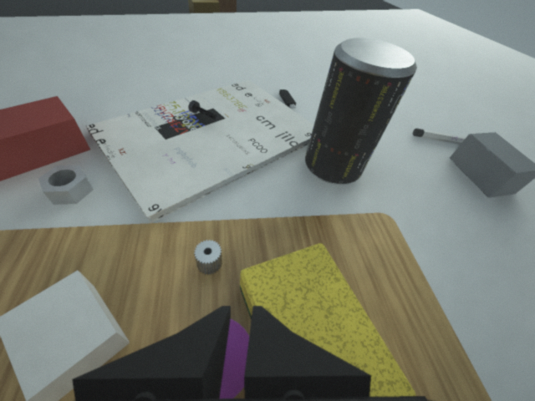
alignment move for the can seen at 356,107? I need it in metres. right by 0.085 metres, then up by 0.109 metres
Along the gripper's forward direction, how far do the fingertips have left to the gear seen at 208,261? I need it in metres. 0.067 metres
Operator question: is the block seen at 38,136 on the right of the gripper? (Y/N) N
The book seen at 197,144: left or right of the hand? left
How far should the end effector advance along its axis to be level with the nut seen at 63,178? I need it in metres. 0.130 metres
